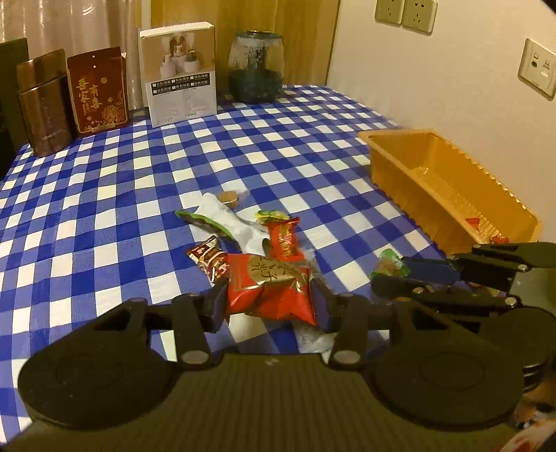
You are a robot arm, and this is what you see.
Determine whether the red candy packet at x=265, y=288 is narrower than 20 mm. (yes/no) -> No.
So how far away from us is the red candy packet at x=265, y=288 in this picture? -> 132 mm.
